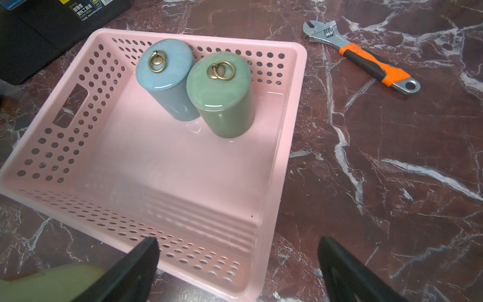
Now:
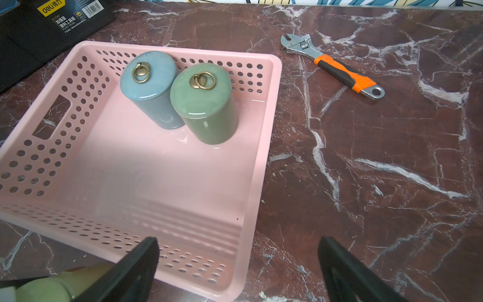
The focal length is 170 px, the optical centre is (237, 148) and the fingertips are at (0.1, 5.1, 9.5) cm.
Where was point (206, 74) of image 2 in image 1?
[224, 64]
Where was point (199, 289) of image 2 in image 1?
[215, 289]
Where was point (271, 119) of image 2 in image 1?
[294, 113]
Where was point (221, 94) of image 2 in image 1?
[240, 86]
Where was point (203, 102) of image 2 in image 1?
[220, 93]
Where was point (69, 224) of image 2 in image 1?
[86, 212]
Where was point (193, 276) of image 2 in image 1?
[208, 274]
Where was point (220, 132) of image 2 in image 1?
[236, 125]
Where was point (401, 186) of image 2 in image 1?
[434, 191]
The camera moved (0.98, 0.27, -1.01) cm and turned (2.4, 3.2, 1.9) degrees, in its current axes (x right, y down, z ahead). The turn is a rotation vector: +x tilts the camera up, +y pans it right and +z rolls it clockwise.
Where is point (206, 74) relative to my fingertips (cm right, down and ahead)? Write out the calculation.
Match in image 1: (224, 64)
Lens distortion: small
With the camera's turn undone = (224, 64) rotated by (-2.4, -3.2, -1.9) degrees = (212, 73)
Parallax in x = 212 - 206 = 6 px, too small to triangulate
Depth by eye ≈ 20.8 cm
Right of the camera ≈ -3.8 cm
Down from the camera ≈ -8.4 cm
From the fingertips = (right, down, depth) - fingertips = (-3.8, -8.4, 20.8) - (0.1, 5.1, 9.5) = (-3.9, -13.5, 11.3) cm
Between the fingers? no
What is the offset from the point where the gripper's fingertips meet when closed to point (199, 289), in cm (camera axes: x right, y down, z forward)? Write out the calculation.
Match in image 1: (215, 289)
Lens distortion: small
With the camera's turn undone = (215, 289) rotated by (-2.4, -3.2, -1.9) degrees = (209, 304)
Parallax in y = 304 - 289 = 15 px
Pixels from centre = 304 - 148 = 156 px
Depth = (focal length · move down - pixels from centre · move ahead) / parallax = (170 · 0.27 - 156 · (-1.01)) / 15 = (45.9 - (-157.56)) / 15 = 203.46 / 15 = 13.6 cm
Right of the camera ≈ -3.0 cm
Down from the camera ≈ 10.5 cm
From the fingertips = (right, down, depth) - fingertips = (-3.0, 10.5, 13.6) - (0.1, 5.1, 9.5) = (-3.1, 5.4, 4.1) cm
Between the fingers? no
